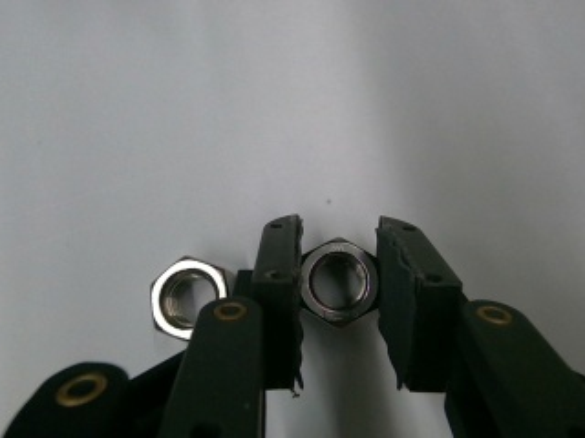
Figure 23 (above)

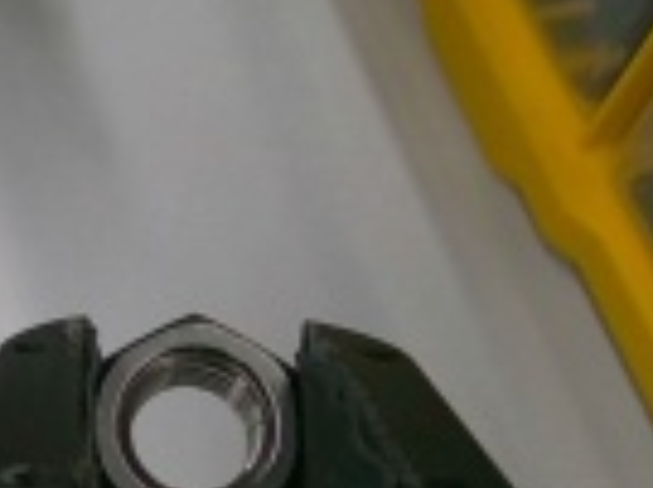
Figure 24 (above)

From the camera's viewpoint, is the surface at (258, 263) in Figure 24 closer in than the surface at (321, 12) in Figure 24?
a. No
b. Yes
b.
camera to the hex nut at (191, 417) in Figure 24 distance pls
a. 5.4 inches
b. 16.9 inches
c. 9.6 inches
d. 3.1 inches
c.
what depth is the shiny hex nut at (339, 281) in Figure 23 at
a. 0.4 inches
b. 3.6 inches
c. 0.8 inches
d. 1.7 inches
b.
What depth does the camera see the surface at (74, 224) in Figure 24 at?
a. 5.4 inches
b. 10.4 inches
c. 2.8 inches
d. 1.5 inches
b.
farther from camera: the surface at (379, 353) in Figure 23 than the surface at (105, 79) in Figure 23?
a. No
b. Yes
a.
